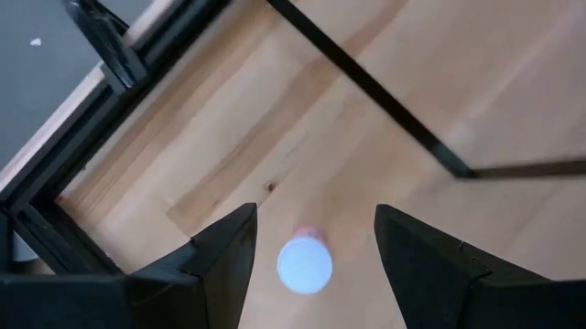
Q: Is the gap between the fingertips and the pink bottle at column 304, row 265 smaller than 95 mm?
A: yes
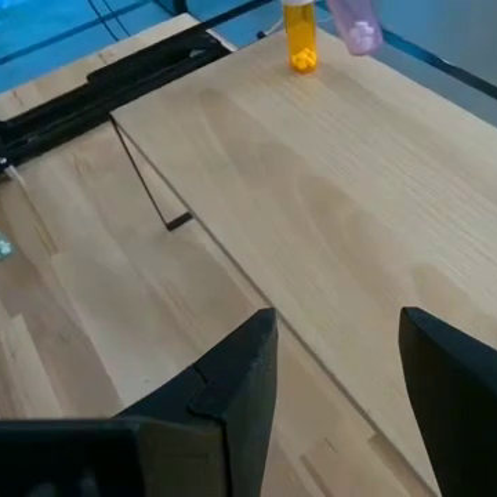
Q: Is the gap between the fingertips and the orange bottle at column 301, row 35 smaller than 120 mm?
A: no
